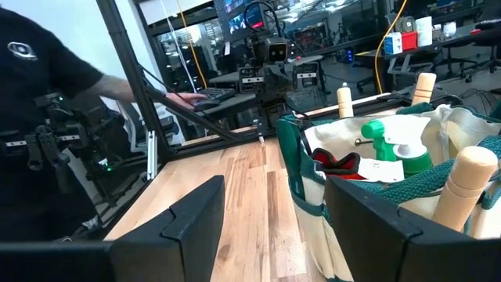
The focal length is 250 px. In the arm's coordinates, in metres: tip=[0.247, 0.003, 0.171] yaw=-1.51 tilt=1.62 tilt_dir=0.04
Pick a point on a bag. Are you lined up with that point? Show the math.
Bag: pixel (407, 195)
Where the gripper would land if lowered straight down: below the picture
Offset right in the picture ≈ 0.077 m
Offset up in the picture ≈ 0.045 m
Picture right, in the arm's axes = (cos(yaw), sin(yaw)) = (cos(-1.51), sin(-1.51)) = (0.061, -0.998)
Picture up, in the arm's axes = (-sin(yaw), cos(yaw)) = (0.998, 0.061)
Move = offset right × picture right + offset up × picture up = 0.077 × (0.061, -0.998) + 0.045 × (0.998, 0.061) = (0.050, -0.074) m
Goal = tip + move = (0.247, 0.003) + (0.050, -0.074) = (0.297, -0.071) m
Length of the move = √(0.050² + (-0.074)²) = 0.089 m
Lined up (within 0.02 m)? 0.089 ≥ 0.02, so no
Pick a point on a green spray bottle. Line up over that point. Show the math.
Green spray bottle: pixel (392, 145)
Where the gripper would land if lowered straight down: below the picture
Offset right in the picture ≈ 0.104 m
Offset up in the picture ≈ 0.116 m
Picture right, in the arm's axes = (cos(yaw), sin(yaw)) = (cos(-1.51), sin(-1.51)) = (0.061, -0.998)
Picture up, in the arm's axes = (-sin(yaw), cos(yaw)) = (0.998, 0.061)
Move = offset right × picture right + offset up × picture up = 0.104 × (0.061, -0.998) + 0.116 × (0.998, 0.061) = (0.122, -0.097) m
Goal = tip + move = (0.247, 0.003) + (0.122, -0.097) = (0.369, -0.094) m
Length of the move = √(0.122² + (-0.097)²) = 0.156 m
Lined up before moving (within 0.02 m)? 0.156 ≥ 0.02, so no
